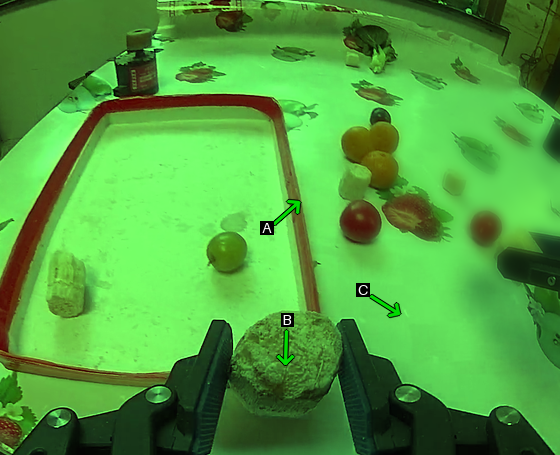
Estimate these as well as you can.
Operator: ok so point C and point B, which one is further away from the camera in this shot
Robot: point C
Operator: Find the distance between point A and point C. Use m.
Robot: 0.11
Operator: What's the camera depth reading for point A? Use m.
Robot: 0.25
